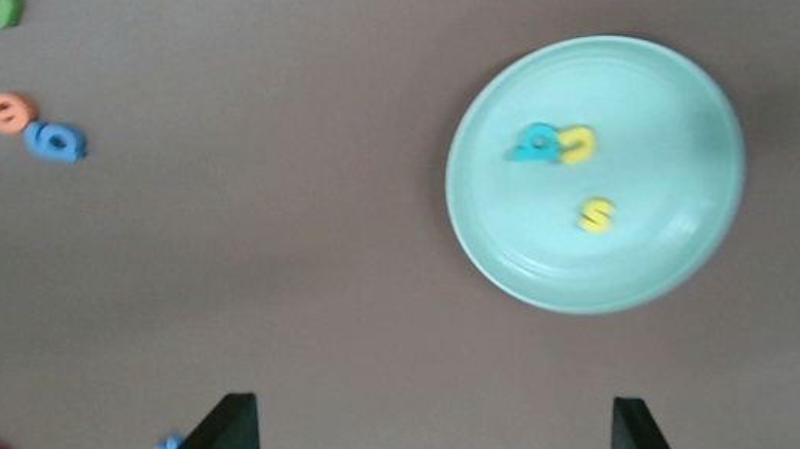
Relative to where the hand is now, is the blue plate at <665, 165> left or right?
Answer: right
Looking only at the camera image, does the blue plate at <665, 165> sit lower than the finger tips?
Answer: no
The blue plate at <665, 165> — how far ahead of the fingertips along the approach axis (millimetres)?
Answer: 264 millimetres
